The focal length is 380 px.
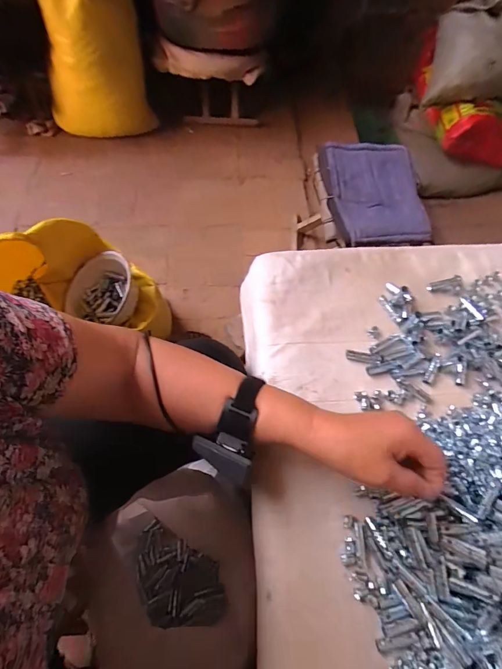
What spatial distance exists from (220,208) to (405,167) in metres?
0.629

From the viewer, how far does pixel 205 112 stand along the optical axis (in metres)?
1.432

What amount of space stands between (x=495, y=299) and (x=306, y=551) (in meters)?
0.426

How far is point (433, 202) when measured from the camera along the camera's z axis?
1.716 metres

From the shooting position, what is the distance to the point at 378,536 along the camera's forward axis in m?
0.397

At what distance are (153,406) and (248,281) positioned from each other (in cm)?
24.5

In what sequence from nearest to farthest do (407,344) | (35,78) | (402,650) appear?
(402,650) → (407,344) → (35,78)

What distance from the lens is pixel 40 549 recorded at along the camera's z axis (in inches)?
12.85

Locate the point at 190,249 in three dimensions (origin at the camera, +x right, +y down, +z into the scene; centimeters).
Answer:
(-19.7, -27.9, 123.0)

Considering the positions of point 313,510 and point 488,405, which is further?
point 488,405

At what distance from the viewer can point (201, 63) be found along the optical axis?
3.975ft

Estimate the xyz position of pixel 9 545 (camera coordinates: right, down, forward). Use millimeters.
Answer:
(-190, 166, 295)

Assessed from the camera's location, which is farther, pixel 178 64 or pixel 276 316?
pixel 178 64

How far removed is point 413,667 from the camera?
35.4 centimetres

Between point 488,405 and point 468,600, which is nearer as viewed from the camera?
point 468,600

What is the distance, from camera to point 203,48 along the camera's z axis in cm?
116.1

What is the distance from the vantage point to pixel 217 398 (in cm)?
36.7

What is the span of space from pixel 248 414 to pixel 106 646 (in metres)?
0.539

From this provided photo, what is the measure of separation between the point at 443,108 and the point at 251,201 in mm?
1054

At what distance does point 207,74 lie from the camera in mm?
1247

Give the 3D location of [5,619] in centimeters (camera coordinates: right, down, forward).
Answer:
(-19.2, 22.4, 29.4)

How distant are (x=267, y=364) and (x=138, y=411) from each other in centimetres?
16.7

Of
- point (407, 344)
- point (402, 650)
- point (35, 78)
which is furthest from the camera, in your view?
point (35, 78)
